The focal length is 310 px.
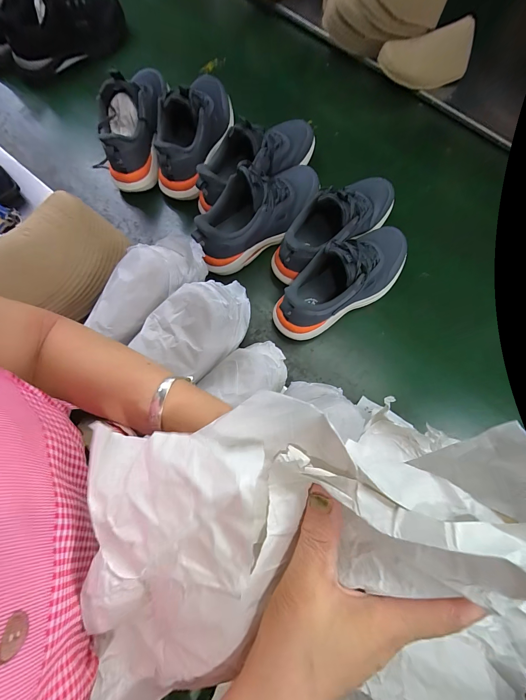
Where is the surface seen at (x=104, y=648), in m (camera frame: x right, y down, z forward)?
(-0.121, 0.228, 0.233)

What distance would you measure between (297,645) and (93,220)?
0.558 m

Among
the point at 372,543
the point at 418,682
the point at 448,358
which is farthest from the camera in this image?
the point at 448,358

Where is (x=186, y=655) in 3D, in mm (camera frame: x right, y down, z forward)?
(-50, 198, 198)

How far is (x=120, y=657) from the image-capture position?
235mm

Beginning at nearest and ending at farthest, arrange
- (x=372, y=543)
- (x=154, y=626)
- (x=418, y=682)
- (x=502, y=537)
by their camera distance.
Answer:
(x=502, y=537) → (x=372, y=543) → (x=154, y=626) → (x=418, y=682)

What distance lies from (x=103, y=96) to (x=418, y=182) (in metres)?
0.712

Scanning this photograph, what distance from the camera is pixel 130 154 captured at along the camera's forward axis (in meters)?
0.588

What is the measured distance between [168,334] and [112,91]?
53.2 centimetres

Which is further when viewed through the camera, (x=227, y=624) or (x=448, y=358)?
(x=448, y=358)

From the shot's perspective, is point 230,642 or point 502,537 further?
point 230,642

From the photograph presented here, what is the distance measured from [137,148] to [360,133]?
0.492 metres

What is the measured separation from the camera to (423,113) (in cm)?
71.8

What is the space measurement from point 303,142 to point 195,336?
0.487 m

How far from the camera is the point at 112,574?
17.5 cm

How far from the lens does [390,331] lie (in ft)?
1.947

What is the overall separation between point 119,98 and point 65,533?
2.462 feet

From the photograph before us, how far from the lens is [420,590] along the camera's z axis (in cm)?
16.2

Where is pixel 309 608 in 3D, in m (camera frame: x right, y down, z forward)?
(0.025, 0.136, 0.160)

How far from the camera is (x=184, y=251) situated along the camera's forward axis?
1.539 feet

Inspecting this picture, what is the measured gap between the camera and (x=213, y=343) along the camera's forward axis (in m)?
0.441

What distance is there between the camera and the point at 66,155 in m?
0.723

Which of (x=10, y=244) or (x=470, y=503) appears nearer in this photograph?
(x=470, y=503)
